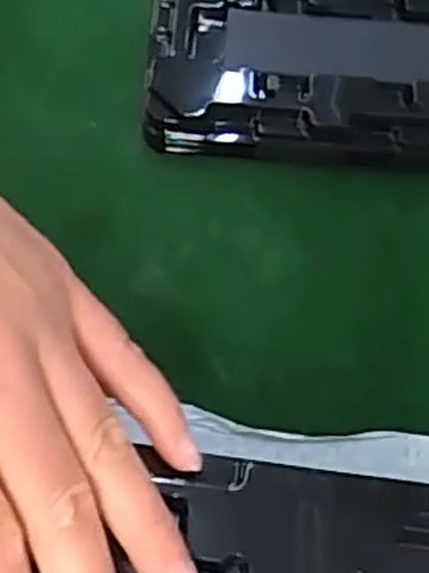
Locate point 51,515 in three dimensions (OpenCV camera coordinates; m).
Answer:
(-0.040, 0.056, 0.212)

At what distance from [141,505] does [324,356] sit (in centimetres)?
12.4

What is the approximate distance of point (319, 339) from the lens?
33.3 centimetres

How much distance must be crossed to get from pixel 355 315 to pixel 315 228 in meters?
0.042

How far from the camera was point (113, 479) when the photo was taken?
0.225 m

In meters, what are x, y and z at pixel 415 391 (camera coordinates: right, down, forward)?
(0.075, 0.039, 0.325)

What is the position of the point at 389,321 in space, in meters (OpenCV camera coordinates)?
(0.068, 0.013, 0.335)

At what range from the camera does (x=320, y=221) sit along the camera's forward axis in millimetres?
354

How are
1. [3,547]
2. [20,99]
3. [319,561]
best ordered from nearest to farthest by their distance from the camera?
[3,547] → [319,561] → [20,99]

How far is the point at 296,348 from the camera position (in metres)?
0.332

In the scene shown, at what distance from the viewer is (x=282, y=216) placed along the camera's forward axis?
357 millimetres

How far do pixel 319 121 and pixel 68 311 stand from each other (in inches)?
6.57

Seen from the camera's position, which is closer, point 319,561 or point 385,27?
point 319,561

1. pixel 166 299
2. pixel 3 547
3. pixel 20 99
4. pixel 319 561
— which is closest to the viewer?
pixel 3 547

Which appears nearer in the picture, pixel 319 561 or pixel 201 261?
pixel 319 561

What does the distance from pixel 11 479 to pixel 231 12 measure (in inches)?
10.24

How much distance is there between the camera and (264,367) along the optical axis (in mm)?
331

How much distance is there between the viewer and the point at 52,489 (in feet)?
0.698

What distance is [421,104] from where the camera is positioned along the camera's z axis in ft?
1.212

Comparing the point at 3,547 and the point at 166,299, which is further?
the point at 166,299

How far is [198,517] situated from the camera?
0.247 metres

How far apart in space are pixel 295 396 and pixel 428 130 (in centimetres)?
12.8

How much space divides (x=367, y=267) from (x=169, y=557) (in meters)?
0.157
